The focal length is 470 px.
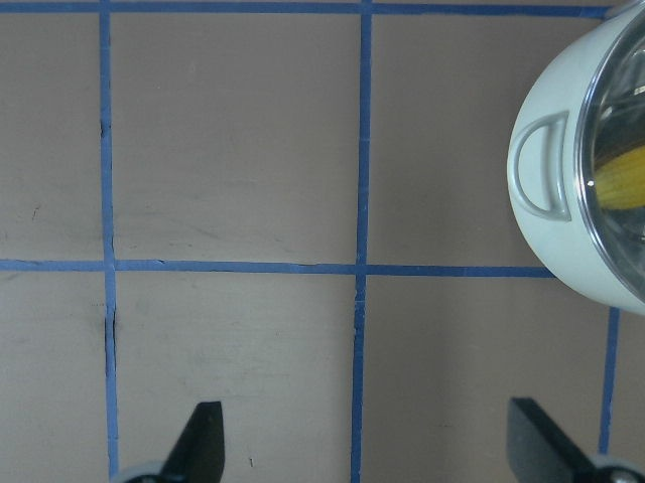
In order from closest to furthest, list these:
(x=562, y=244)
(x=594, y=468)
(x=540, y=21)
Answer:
(x=594, y=468) → (x=562, y=244) → (x=540, y=21)

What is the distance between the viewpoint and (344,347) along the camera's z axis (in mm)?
443

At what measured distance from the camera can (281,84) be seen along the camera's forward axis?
423 mm

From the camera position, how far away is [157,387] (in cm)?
45.0

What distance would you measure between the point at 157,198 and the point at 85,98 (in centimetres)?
11.3

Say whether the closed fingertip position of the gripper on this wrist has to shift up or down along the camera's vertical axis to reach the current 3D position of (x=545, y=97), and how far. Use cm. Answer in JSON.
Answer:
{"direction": "up", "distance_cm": 16.0}

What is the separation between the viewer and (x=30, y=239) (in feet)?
1.442

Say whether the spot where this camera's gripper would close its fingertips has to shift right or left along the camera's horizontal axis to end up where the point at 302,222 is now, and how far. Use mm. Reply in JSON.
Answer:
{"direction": "left", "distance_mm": 34}

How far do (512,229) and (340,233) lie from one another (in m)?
0.159

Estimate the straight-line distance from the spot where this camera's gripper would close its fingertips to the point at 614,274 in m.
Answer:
0.230

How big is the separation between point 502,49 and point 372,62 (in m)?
0.117

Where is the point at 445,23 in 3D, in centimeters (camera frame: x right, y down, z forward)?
(10.6, -19.4, 41.6)

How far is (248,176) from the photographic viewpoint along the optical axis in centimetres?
43.1

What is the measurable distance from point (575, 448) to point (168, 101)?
0.415m

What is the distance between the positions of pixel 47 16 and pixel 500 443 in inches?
22.89

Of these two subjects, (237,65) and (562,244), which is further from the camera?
(237,65)

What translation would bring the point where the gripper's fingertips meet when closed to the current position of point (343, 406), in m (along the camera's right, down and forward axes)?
(0.004, 0.101, 0.287)

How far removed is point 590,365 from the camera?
44.0 cm

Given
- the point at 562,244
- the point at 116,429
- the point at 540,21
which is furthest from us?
the point at 116,429

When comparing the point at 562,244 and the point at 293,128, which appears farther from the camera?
the point at 293,128

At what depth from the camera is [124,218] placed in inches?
17.18

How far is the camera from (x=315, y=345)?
0.443m

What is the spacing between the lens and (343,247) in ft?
1.426

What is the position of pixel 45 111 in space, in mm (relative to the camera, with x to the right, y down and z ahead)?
(-260, -120, 429)

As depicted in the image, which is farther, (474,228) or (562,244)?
(474,228)

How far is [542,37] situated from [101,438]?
56.0 cm

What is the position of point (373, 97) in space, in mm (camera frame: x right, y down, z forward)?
(42, -131, 423)
